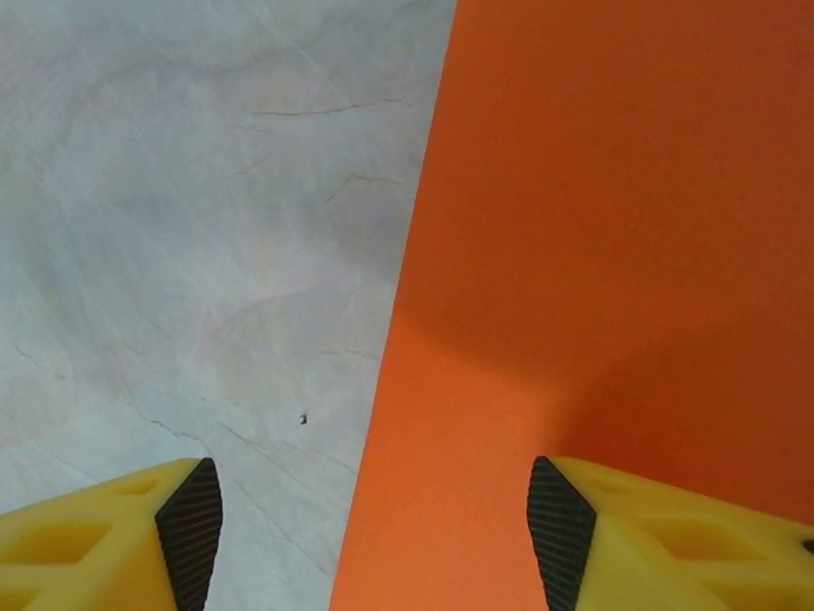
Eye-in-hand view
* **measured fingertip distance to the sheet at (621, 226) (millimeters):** 60
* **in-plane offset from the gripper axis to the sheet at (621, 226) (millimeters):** right: 40 and up: 41
